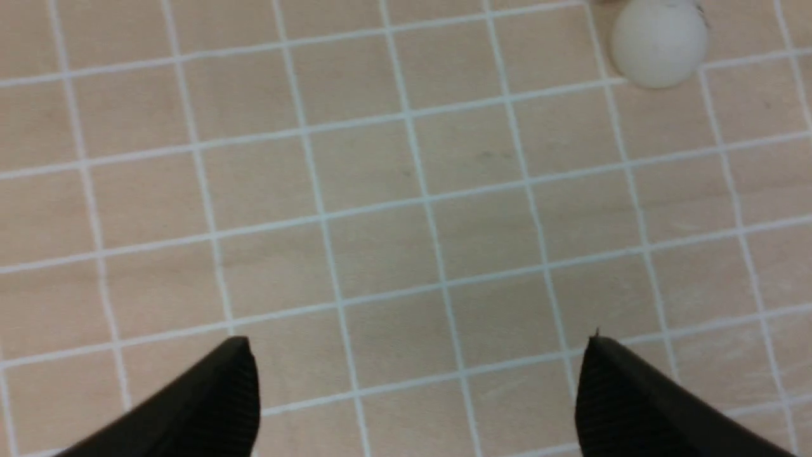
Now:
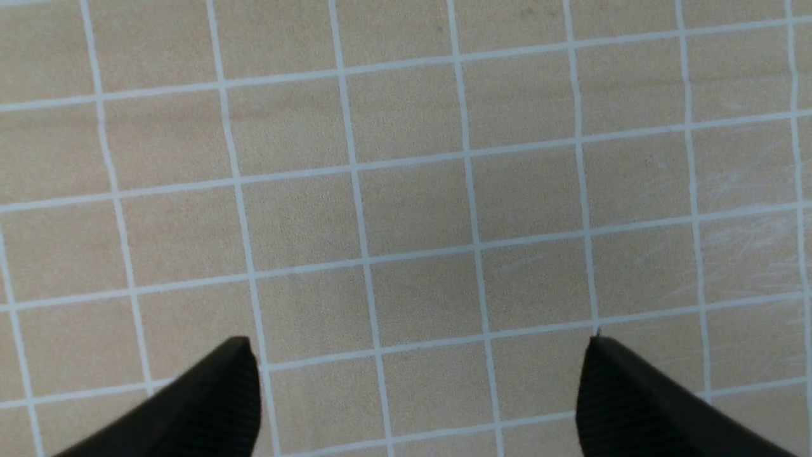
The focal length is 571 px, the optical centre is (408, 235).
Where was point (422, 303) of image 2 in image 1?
[409, 432]
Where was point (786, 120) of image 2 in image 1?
[735, 237]
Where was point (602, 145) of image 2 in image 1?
[568, 269]
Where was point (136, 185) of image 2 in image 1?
[132, 334]
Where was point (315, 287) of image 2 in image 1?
[303, 422]
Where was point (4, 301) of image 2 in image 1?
[2, 453]
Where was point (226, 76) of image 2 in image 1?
[217, 227]
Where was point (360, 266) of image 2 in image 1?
[347, 399]
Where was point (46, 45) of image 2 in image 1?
[53, 210]
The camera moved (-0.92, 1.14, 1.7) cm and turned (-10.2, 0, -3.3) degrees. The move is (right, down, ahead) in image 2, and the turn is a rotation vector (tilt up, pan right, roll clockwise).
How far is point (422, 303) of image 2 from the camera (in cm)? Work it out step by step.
Same point in image 1: (409, 432)
Lens distortion: small
Corrected for the turn = (409, 432) rotated by (10.2, 0, 3.3) degrees = (401, 324)
Disparity in x = 401 − 422 = -21 px
Pixels from centre = 401 − 408 = -7 px
Depth = (focal length × move right − pixels from centre × move ahead) / disparity = (571 × (-0.92) − (-7) × 1.7) / (-21) = (-525.32 − (-11.9)) / (-21) = -513.42 / (-21) = 24.4 cm
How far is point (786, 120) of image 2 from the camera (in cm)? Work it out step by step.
Same point in image 1: (735, 237)
Lens distortion: small
Corrected for the turn = (735, 237) rotated by (10.2, 0, 3.3) degrees = (741, 154)
Disparity in x = 741 − 786 = -45 px
Pixels from centre = 741 − 408 = 333 px
Depth = (focal length × move right − pixels from centre × move ahead) / disparity = (571 × (-0.92) − 333 × 1.7) / (-45) = (-525.32 − 566.1) / (-45) = -1091.42 / (-45) = 24.3 cm
